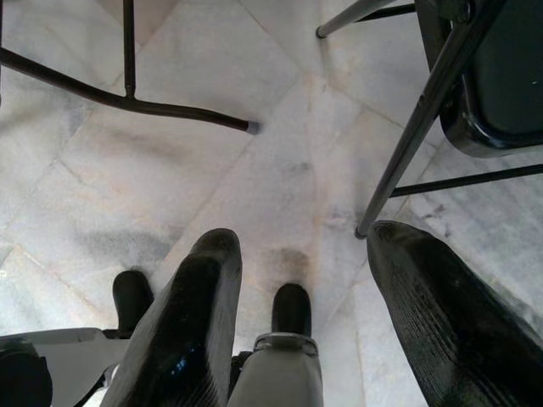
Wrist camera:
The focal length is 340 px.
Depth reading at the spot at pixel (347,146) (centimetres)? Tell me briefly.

The camera is 68.5 cm from the spot at pixel (347,146).

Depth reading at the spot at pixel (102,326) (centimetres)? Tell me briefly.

The camera is 66.1 cm from the spot at pixel (102,326).

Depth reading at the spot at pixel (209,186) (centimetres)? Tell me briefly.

The camera is 68.9 cm from the spot at pixel (209,186).

